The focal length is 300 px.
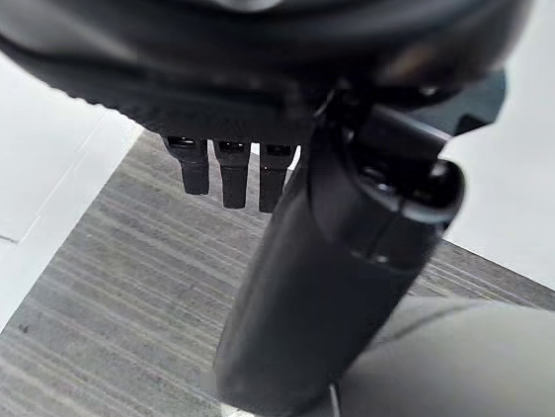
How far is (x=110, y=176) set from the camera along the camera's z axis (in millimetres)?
708

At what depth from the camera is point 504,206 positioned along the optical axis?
483mm

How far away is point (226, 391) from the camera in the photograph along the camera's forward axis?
10.3 cm

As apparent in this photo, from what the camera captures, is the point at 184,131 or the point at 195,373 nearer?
the point at 184,131

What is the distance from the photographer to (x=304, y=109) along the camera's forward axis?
0.061 metres

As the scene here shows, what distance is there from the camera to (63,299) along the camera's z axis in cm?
62.3

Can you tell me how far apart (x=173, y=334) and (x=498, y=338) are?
1.995 ft

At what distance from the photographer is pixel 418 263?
60 millimetres

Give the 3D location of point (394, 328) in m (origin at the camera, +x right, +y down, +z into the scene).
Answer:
(0.048, 0.049, 0.123)

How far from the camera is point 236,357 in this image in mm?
91

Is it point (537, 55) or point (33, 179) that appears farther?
point (33, 179)

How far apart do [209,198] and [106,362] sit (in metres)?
0.388

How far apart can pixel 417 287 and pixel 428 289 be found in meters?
0.022

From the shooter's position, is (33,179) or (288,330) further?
(33,179)

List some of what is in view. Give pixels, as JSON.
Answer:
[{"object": "grey striped floor", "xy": [97, 289]}]

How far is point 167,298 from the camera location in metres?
0.623

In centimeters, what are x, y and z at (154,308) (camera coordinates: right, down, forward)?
(-25.3, 20.6, 61.8)

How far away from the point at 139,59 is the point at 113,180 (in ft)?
2.446
